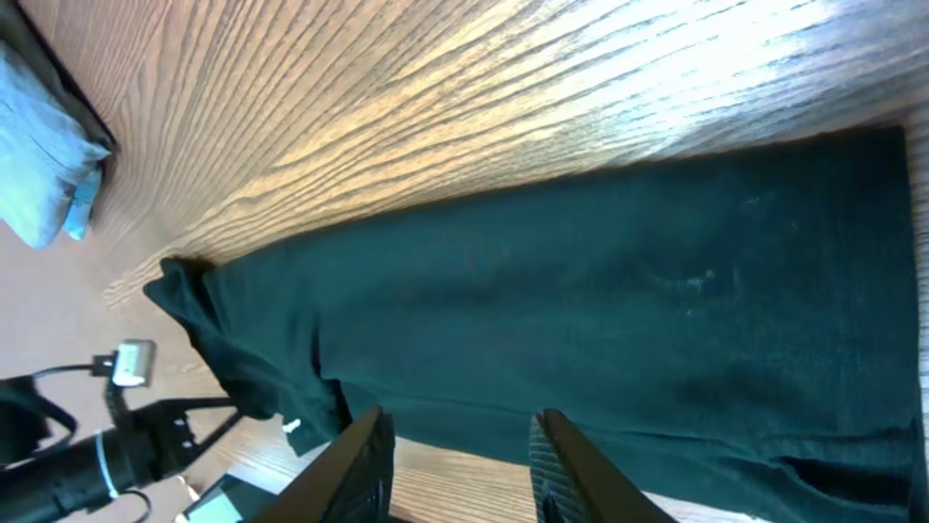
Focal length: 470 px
State whether the black cloth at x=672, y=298 appears left or right of the gripper.
From what I can see, right.

Compute the distance along the gripper's forward axis from the finger tips to the black cloth. In millimeters, please.
Approximately 86 mm.

